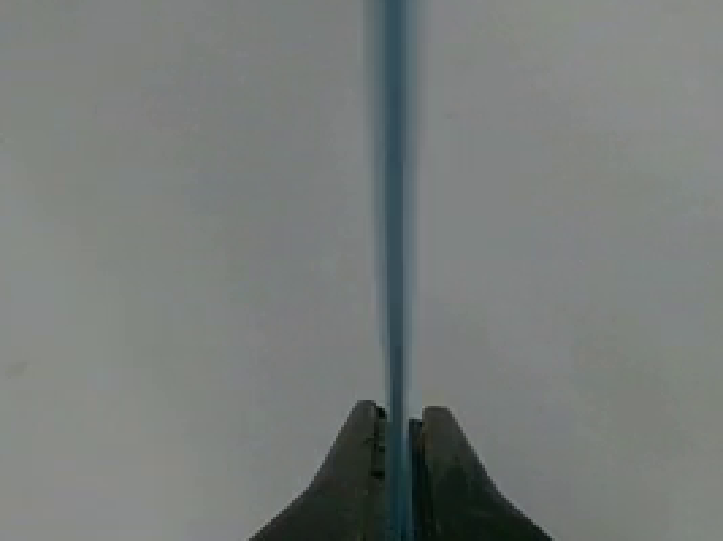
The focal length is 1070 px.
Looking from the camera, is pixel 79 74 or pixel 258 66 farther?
pixel 79 74

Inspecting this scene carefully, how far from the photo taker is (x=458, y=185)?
0.285 m

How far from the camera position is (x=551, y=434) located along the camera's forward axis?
0.242m

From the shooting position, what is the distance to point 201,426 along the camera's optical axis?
0.278 m

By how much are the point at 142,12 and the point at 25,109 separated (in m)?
0.051

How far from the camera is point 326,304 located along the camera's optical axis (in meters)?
0.282

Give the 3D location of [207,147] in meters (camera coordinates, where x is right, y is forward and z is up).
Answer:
(-0.046, 0.326, 0.037)

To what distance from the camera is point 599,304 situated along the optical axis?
9.98 inches

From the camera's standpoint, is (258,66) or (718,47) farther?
(258,66)

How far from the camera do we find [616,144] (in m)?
0.273

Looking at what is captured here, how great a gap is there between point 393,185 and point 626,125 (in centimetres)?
6.3

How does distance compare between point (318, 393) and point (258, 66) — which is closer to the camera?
point (318, 393)

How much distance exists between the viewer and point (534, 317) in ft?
0.846

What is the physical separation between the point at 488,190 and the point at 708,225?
0.058 meters

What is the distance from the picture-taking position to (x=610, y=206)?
0.869 ft

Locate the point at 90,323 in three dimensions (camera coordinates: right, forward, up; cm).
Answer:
(-7.7, 30.8, -1.5)

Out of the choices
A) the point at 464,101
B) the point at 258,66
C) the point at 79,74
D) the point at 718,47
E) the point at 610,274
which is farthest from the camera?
the point at 79,74

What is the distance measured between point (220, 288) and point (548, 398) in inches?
3.94

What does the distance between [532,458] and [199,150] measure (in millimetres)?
146

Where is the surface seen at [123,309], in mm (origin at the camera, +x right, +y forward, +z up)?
(-67, 306, -11)

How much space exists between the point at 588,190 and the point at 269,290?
0.089 m

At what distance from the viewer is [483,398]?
253 mm

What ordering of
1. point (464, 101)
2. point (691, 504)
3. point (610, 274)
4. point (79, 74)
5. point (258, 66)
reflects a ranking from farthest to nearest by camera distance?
point (79, 74) > point (258, 66) > point (464, 101) > point (610, 274) > point (691, 504)
